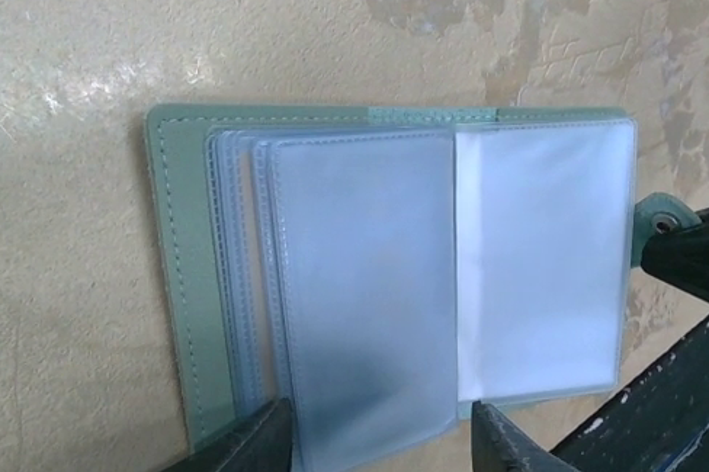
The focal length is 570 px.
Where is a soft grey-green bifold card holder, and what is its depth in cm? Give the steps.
Location: (387, 267)
Endpoints: (388, 454), (391, 107)
Size in pixels = √((391 − 388)² + (454 − 107)²) = 347 px
True size ≈ 10.3 cm
Depth = focal length × true size ÷ size in pixels = 570 × 10.3 ÷ 347 = 16.9 cm
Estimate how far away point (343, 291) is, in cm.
15.2
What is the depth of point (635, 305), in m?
0.272
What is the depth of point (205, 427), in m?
0.145
